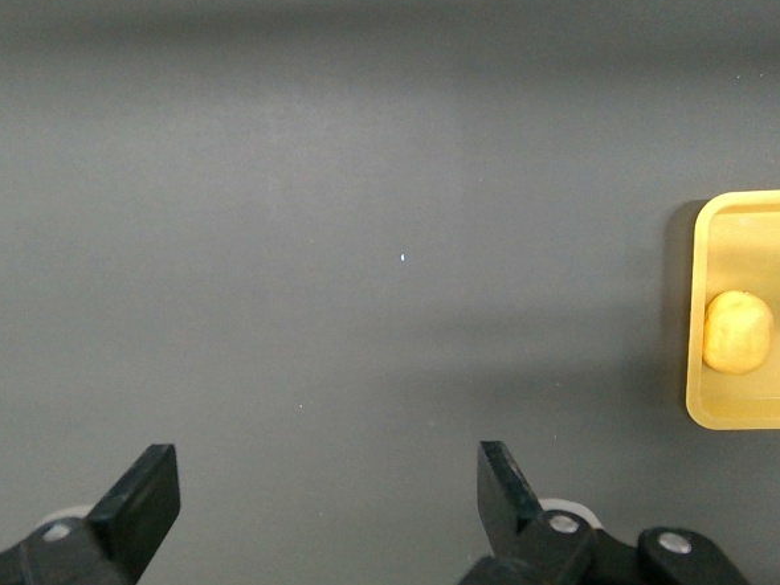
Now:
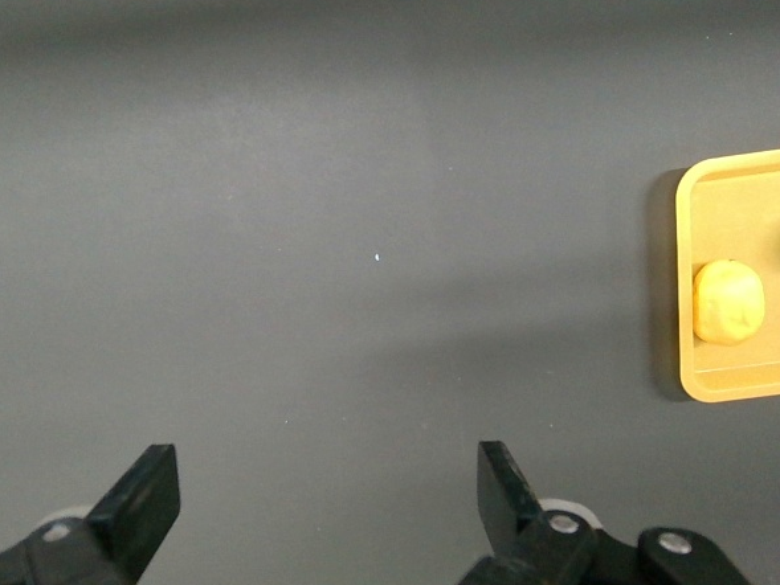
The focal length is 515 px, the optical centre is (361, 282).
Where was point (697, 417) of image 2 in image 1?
[700, 443]
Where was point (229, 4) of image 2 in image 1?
[289, 11]
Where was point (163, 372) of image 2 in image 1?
[191, 347]
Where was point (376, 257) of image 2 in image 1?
[402, 257]
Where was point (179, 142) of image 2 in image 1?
[229, 133]
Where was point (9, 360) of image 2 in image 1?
[51, 321]
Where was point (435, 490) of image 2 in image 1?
[436, 487]
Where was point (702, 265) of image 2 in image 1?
[716, 294]
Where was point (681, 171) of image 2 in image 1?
[701, 202]
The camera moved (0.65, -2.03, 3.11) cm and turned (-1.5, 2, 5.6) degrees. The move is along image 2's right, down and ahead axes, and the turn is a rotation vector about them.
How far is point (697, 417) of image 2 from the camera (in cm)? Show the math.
Match in image 1: (700, 443)
Lens distortion: small
With the camera's turn undone = (700, 443) rotated by (1.5, -2, -5.6) degrees = (686, 393)
Parallax in y = 393 - 417 = -24 px
Pixels from centre = 393 - 282 = 111 px
Depth = (focal length × move down - pixels from centre × move ahead) / parallax = (515 × (-2.03) - 111 × 3.11) / (-24) = (-1045.45 - 345.21) / (-24) = -1390.66 / (-24) = 57.9 cm
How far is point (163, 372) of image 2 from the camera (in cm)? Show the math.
Match in image 1: (191, 347)
Lens distortion: small
With the camera's turn undone = (191, 347) rotated by (1.5, -2, -5.6) degrees = (178, 351)
Parallax in y = 351 - 372 = -21 px
Pixels from centre = 351 - 282 = 69 px
Depth = (focal length × move down - pixels from centre × move ahead) / parallax = (515 × (-2.03) - 69 × 3.11) / (-21) = (-1045.45 - 214.59) / (-21) = -1260.04 / (-21) = 60.0 cm
